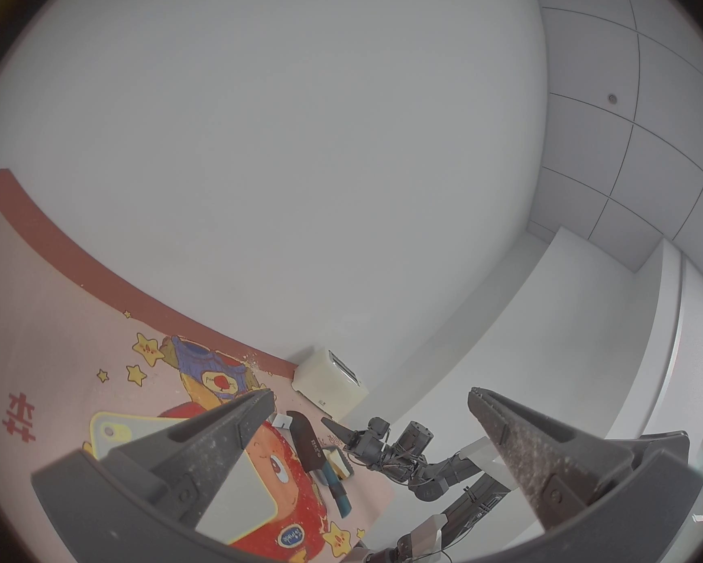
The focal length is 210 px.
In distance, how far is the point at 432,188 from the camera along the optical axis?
0.689 metres

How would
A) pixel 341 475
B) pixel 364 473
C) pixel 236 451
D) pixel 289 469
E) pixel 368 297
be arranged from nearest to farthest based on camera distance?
pixel 236 451, pixel 289 469, pixel 341 475, pixel 364 473, pixel 368 297

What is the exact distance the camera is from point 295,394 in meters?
0.627

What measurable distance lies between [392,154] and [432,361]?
1.391m

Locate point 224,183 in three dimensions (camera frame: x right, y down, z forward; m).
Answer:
(-0.251, -0.193, 0.363)

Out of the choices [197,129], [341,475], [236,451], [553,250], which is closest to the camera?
[236,451]

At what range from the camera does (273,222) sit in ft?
1.533

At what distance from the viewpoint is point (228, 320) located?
1.747ft

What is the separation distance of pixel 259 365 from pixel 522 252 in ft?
7.376

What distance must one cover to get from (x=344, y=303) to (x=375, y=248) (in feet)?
0.748

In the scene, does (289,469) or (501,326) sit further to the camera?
(501,326)

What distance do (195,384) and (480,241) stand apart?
1460 millimetres

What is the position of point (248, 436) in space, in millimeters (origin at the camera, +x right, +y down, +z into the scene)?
(-46, 66, 73)

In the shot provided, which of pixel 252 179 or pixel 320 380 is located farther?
pixel 320 380

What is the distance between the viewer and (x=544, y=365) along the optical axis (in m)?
1.034

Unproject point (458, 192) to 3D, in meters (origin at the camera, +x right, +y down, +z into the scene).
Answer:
(0.445, -0.381, 0.785)

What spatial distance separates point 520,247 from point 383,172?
192.2cm

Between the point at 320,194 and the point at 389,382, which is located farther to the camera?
the point at 389,382

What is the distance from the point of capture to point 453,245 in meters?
0.992

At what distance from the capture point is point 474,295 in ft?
5.177

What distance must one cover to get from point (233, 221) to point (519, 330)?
1.733 m

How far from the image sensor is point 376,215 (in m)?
0.627

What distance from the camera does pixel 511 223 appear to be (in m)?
1.358
